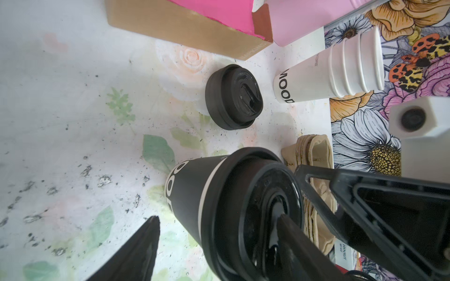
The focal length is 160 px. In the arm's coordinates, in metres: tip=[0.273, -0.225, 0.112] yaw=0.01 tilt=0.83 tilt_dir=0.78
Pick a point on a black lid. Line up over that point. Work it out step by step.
Black lid: at (245, 192)
Spot straight below the gripper: (220, 225)
Offset right in the image ≈ 0.003 m
Offset up in the image ≈ 0.021 m
Image right, in the arm's axes = (cos(yaw), sin(yaw)) = (cos(0.01), sin(0.01)) = (1.000, 0.010)
Image up, in the arm's axes = (-sin(yaw), cos(yaw)) = (-0.010, 1.000)
Move = offset right * image right + offset up * image up = 0.003 * (1.000, 0.010) + 0.021 * (-0.010, 1.000) = (0.003, 0.021) m
Target = tip + move = (0.273, -0.225) + (0.003, 0.021) = (0.276, -0.204) m
Length of the move = sqrt(0.003^2 + 0.021^2) = 0.021 m
Lined up to begin with (within 0.02 m)? 0.021 >= 0.02, so no
